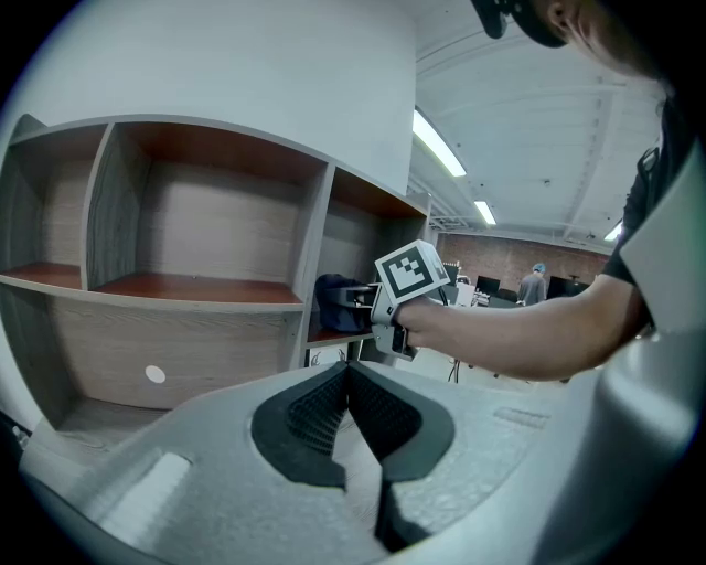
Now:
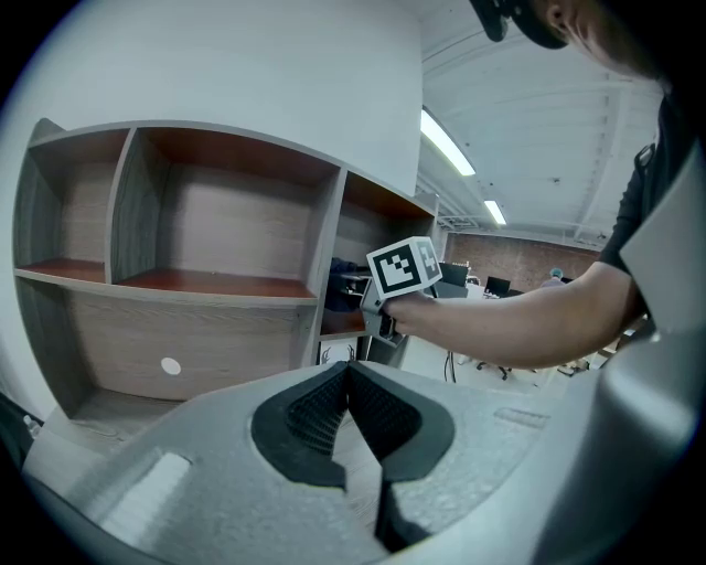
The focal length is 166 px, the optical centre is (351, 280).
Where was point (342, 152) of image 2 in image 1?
[332, 150]
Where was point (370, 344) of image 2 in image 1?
[360, 349]
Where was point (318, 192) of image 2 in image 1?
[305, 190]
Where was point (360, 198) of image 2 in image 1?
[353, 197]
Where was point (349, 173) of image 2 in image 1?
[339, 171]
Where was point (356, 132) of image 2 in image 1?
[347, 130]
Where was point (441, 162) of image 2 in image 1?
[432, 163]
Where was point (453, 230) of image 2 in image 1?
[444, 230]
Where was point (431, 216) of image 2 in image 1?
[424, 216]
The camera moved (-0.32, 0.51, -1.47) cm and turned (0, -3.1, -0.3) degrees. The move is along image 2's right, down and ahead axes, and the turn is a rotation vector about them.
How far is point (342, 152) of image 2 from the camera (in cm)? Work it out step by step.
Match in image 1: (332, 150)
Lens distortion: too large to triangulate
Estimated depth ≈ 35.3 cm
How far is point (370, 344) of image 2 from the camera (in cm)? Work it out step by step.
Match in image 1: (360, 349)
Lens distortion: small
Corrected for the turn = (360, 349) rotated by (0, 3.1, 0.3) degrees = (369, 349)
Disparity in y = 349 - 344 = 5 px, too small to triangulate
Estimated depth ≈ 51.9 cm
